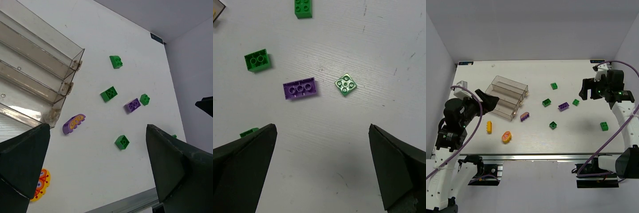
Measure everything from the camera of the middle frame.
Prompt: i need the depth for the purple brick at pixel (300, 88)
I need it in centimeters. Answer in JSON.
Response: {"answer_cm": 34.4}

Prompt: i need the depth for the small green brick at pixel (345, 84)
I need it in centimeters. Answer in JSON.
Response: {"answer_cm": 32.6}

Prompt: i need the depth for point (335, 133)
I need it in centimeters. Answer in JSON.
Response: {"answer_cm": 34.5}

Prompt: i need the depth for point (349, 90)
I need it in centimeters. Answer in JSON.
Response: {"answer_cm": 32.4}

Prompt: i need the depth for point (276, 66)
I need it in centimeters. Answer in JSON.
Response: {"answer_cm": 37.0}

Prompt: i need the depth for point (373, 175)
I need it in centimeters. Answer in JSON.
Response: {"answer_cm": 33.0}

